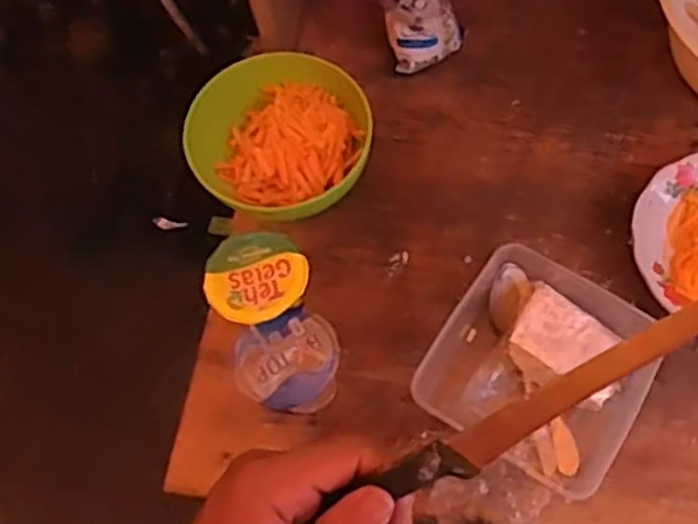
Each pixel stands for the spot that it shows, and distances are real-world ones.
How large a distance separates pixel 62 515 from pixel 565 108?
1.220 meters

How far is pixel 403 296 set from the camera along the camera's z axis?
0.665m

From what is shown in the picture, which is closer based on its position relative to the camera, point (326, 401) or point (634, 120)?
point (326, 401)

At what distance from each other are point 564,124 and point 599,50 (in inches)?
3.94

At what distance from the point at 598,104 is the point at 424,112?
171 millimetres

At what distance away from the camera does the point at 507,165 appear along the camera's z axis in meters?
0.702

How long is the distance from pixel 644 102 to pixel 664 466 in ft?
1.123

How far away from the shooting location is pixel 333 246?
672mm

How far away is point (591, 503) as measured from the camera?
57.7cm

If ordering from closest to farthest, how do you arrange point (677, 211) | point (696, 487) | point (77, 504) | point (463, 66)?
point (696, 487) < point (677, 211) < point (463, 66) < point (77, 504)

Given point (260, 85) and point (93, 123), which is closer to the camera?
point (260, 85)

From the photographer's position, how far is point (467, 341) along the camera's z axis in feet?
2.085

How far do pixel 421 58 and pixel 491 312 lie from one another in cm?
25.5

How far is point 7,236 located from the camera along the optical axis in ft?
5.653

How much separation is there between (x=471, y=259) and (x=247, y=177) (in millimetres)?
207

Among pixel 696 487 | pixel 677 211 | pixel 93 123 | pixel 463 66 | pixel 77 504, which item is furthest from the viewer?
pixel 93 123

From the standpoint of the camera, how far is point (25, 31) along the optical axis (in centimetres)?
172.2

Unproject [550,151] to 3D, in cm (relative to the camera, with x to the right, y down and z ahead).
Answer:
(19.1, -10.4, 70.3)

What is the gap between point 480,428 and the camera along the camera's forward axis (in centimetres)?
31.2

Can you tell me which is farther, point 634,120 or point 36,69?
point 36,69

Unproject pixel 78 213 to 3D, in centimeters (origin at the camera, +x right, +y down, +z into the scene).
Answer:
(-53.8, -10.2, 169.3)

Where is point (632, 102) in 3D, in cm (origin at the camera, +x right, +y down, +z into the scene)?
(27.6, -15.5, 71.2)

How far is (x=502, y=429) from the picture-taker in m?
0.308
